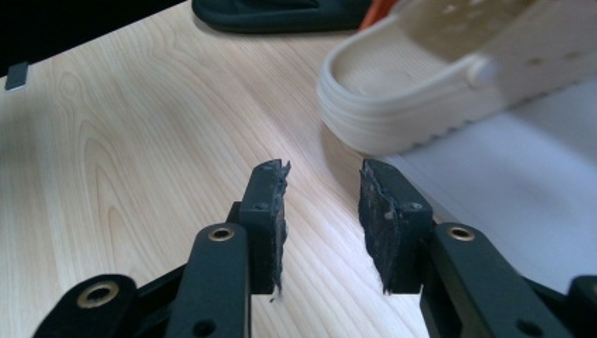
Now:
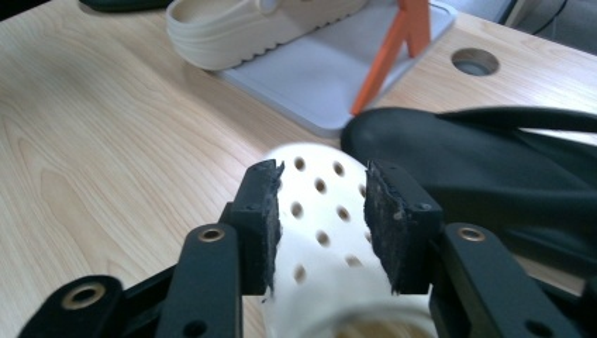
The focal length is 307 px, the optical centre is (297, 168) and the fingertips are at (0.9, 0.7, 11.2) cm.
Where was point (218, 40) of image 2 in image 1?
[393, 120]
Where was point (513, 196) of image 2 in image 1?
out of view
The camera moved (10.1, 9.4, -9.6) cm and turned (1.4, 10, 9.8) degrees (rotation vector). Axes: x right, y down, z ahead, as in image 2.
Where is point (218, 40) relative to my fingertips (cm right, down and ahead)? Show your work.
Match in image 1: (393, 120)
Lens distortion: small
With the camera's turn undone = (393, 120) rotated by (-1.4, -10, -9.8) degrees = (328, 119)
Parallax in x = 328 - 218 = 110 px
Pixels from centre = 328 - 297 = 31 px
Depth = (focal length * move right - pixels from centre * move ahead) / parallax = (307 * 10.1 - 31 * (-9.6)) / 110 = (3100.7 - (-297.6)) / 110 = 3398.3 / 110 = 30.9 cm
Right of the camera = (x - centre x) * depth / focal length = (218 - 297) * 30.9 / 307 = -8.0 cm
Down from the camera = (y - centre y) * depth / focal length = (40 - 168) * 30.9 / 307 = -12.9 cm
From the fingertips = (right, down, depth) - fingertips = (-8.0, -12.9, 30.9) - (0.9, 0.7, 11.2) = (-8.9, -13.6, 19.7) cm
Between the fingers? no
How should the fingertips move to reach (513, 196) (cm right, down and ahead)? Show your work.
Match in image 1: out of view, so can't triangulate
Depth ~ 18.7 cm
Right of the camera = (x - centre x) * depth / focal length = (513 - 297) * 18.7 / 307 = 13.2 cm
Down from the camera = (y - centre y) * depth / focal length = (196 - 168) * 18.7 / 307 = 1.7 cm
From the fingertips = (right, down, depth) - fingertips = (13.2, 1.7, 18.7) - (0.9, 0.7, 11.2) = (12.3, 1.0, 7.5) cm
Between the fingers? no
